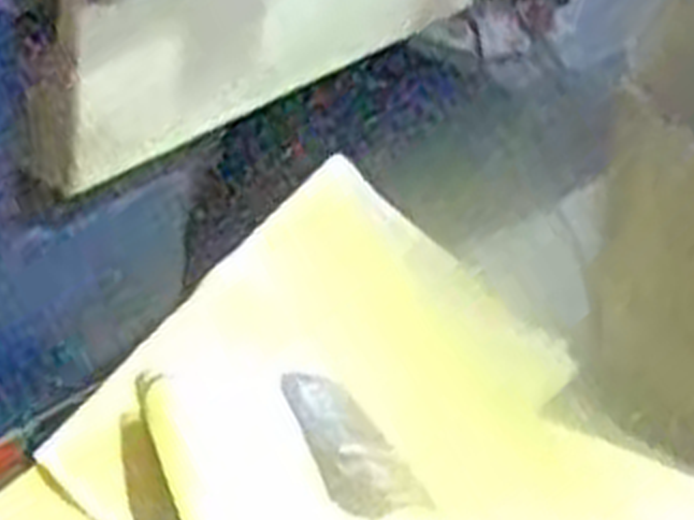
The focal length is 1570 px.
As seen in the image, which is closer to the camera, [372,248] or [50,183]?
[50,183]

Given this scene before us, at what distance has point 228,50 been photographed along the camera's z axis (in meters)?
0.767

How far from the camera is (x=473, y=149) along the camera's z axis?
4.397ft

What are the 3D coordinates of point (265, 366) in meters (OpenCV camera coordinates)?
(-0.043, 0.056, 0.826)

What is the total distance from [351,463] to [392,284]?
0.141 m

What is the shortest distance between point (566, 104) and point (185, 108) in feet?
2.183

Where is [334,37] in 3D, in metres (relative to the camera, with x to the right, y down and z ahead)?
(-0.008, -0.123, 0.875)

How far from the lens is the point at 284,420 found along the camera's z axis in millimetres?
806

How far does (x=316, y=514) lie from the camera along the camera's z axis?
29.96 inches

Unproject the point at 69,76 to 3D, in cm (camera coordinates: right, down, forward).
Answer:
(-12.8, -8.5, 71.8)

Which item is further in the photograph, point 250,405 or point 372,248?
point 372,248

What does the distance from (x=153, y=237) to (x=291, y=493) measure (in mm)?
164

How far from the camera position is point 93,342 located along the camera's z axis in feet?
2.698

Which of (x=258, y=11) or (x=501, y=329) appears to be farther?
(x=501, y=329)

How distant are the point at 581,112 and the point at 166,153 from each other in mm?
662

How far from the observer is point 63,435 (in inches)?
30.59

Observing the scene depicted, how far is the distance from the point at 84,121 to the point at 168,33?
5.7 cm

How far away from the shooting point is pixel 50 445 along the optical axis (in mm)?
770

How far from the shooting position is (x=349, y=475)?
0.788 meters

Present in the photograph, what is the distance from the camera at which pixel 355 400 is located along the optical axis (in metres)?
0.831

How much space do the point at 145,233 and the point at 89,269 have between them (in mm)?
45

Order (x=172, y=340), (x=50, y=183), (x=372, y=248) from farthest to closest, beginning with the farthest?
(x=372, y=248) → (x=172, y=340) → (x=50, y=183)

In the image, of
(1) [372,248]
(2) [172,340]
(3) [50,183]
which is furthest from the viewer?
(1) [372,248]
